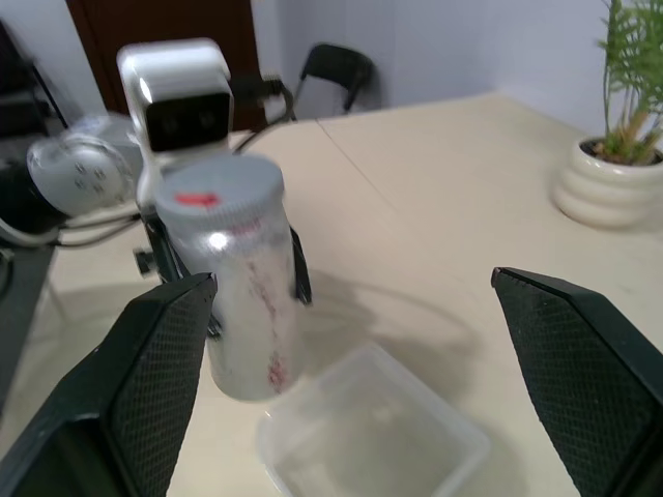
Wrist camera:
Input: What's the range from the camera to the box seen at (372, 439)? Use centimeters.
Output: 27.3 centimeters
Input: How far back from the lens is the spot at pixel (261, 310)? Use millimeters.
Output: 175 millimeters
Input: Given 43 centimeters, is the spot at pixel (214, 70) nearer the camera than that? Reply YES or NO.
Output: YES
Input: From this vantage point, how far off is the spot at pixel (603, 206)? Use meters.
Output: 0.443 meters
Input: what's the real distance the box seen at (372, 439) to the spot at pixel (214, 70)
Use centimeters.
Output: 24.4 centimeters
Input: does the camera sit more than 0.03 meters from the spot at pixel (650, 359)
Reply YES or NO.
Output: YES
